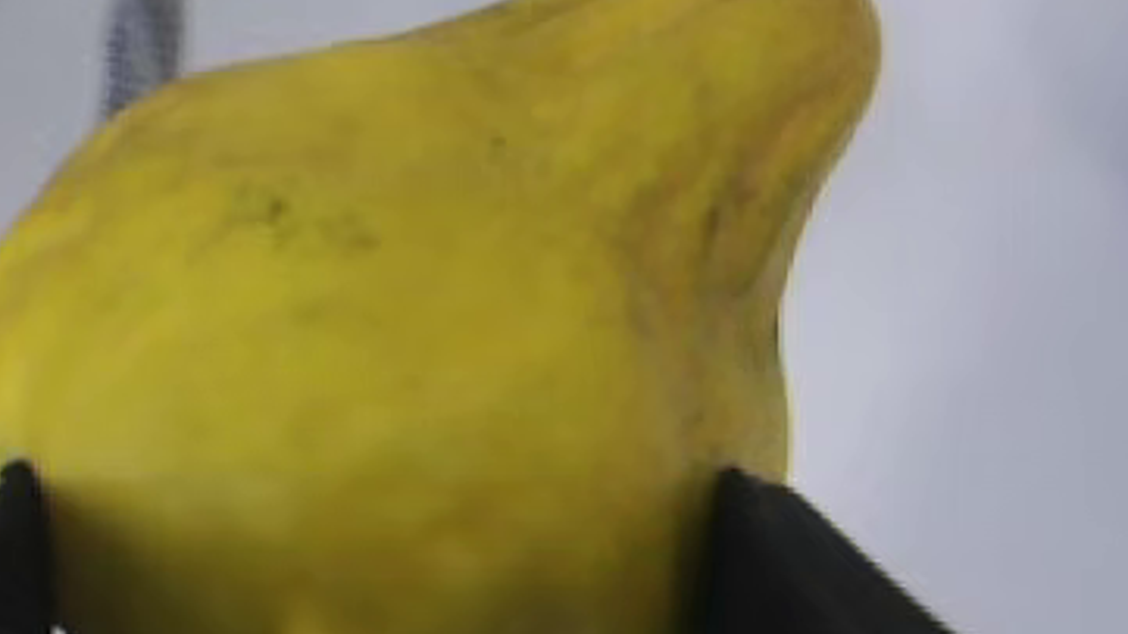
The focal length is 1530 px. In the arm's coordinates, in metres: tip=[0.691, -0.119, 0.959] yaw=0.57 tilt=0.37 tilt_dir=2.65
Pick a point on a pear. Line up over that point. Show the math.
Pear: at (410, 385)
Going straight down, the gripper lands at: (373, 586)
Error right in the picture ≈ 0.005 m
Error up in the picture ≈ 0.018 m
Picture right, in the arm's axes = (cos(yaw), sin(yaw)) = (cos(0.57), sin(0.57)) = (0.842, 0.540)
Picture up, in the arm's axes = (-sin(yaw), cos(yaw)) = (-0.540, 0.842)
Move = error right × picture right + error up × picture up = 0.005 × (0.842, 0.540) + 0.018 × (-0.540, 0.842) = (-0.006, 0.018) m
Goal = tip + move = (0.691, -0.119) + (-0.006, 0.018) = (0.685, -0.101) m
Distance to move = √((-0.006)² + 0.018²) = 0.019 m
Already lined up (within 0.02 m)? 0.019 < 0.02, so yes
